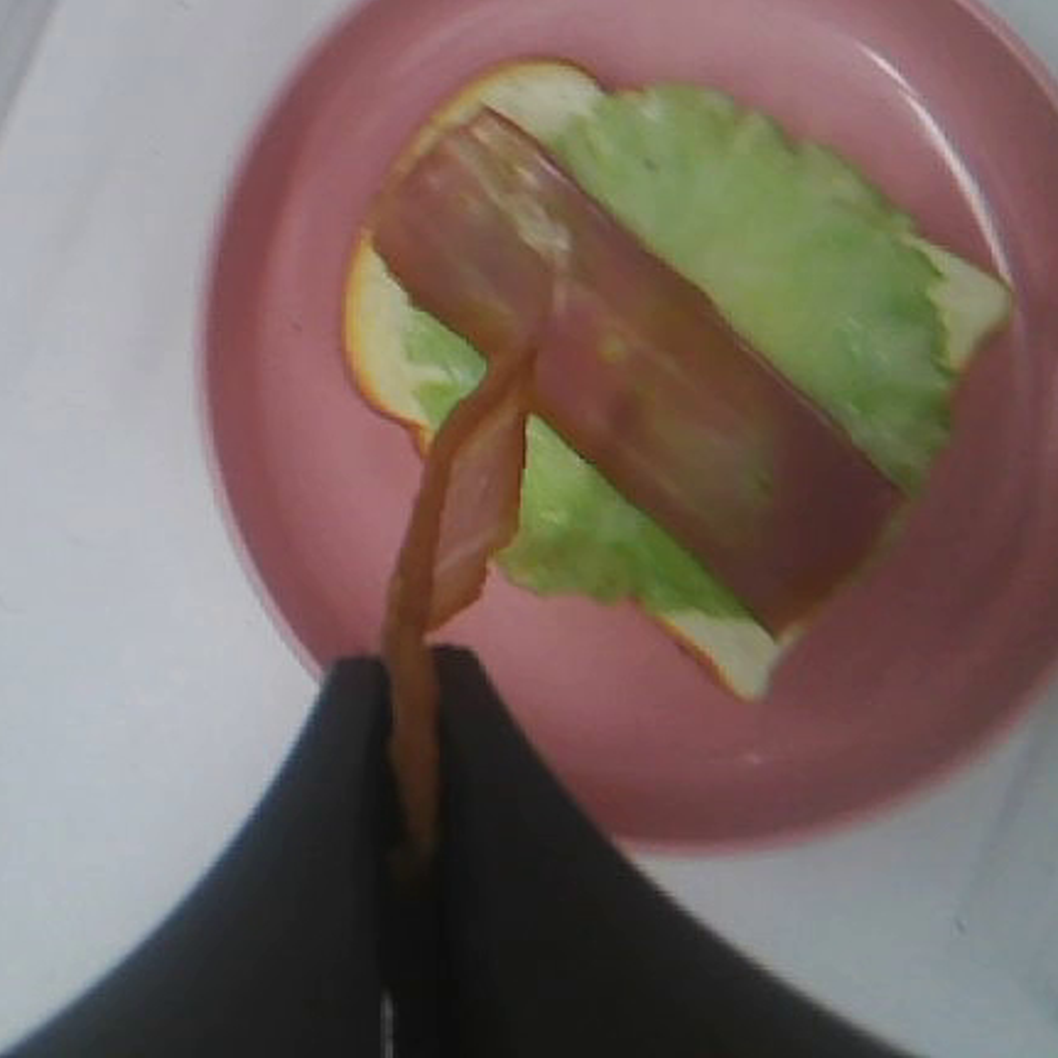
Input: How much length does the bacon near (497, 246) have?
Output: 12.8 centimetres
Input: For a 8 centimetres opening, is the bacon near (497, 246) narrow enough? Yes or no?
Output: Yes
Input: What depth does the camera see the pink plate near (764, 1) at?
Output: 29.4 centimetres
